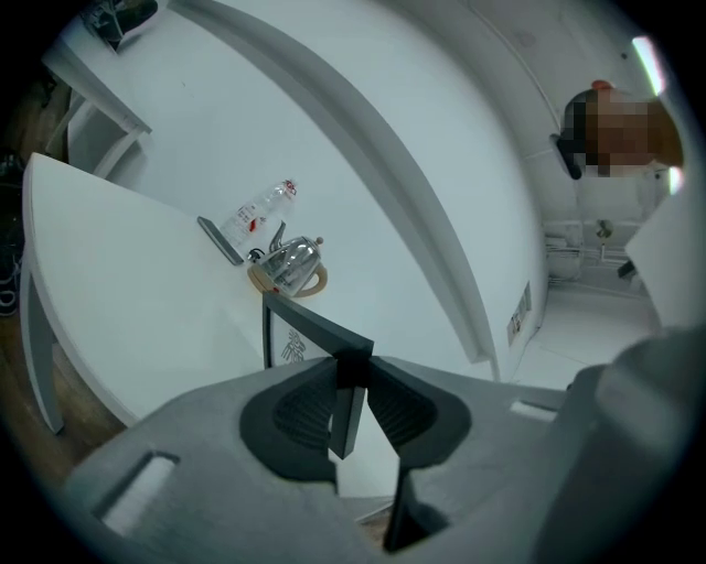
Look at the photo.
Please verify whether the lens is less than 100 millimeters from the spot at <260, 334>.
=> no
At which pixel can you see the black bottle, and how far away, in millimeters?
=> No black bottle in view, so I can't say.
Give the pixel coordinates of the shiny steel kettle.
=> <292, 264>
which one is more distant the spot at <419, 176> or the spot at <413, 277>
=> That's the spot at <413, 277>.
